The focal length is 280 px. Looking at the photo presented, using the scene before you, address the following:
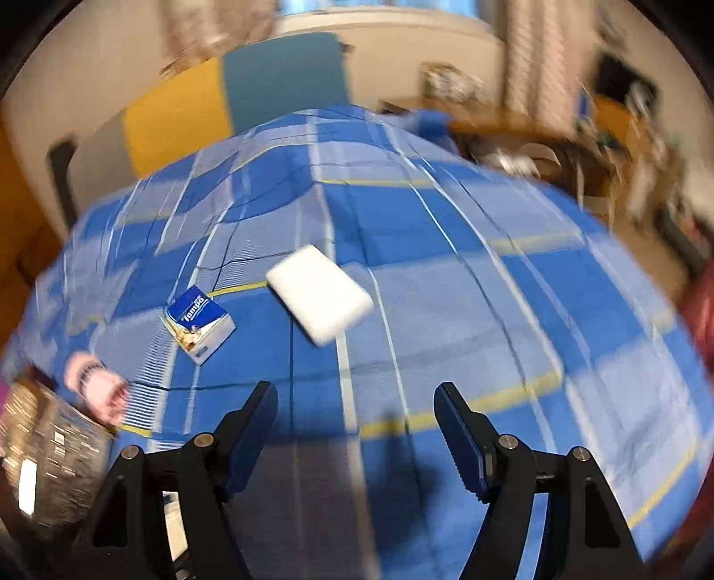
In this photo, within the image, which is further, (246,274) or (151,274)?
(151,274)

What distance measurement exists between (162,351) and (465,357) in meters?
0.28

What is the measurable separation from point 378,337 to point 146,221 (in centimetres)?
57.9

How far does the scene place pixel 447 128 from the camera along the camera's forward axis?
1.835 feet

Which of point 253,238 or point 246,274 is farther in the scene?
point 253,238

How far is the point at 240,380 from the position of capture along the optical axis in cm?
20.7

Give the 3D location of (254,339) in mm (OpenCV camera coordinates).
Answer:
(-89, 24, 232)

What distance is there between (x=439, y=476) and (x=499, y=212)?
12.61 inches

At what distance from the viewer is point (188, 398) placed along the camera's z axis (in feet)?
0.65

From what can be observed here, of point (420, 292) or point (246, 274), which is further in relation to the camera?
point (246, 274)

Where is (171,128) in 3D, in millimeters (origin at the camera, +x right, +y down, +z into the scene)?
(-570, -573, 564)

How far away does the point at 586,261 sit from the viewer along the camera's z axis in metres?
0.25

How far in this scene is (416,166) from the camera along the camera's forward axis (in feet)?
1.33

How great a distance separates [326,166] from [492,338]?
1.060 feet

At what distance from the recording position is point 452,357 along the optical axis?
0.20 m

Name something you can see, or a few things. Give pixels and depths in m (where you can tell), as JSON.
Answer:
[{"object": "sponge block", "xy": [319, 295], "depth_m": 0.228}, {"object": "bedspread", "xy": [491, 312], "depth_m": 0.219}, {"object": "tissue pack", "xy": [199, 324], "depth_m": 0.217}, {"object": "silver tin", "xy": [49, 451]}, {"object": "pink towel", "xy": [101, 388]}]

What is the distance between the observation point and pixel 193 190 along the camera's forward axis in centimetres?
51.9

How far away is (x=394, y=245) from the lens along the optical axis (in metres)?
0.28
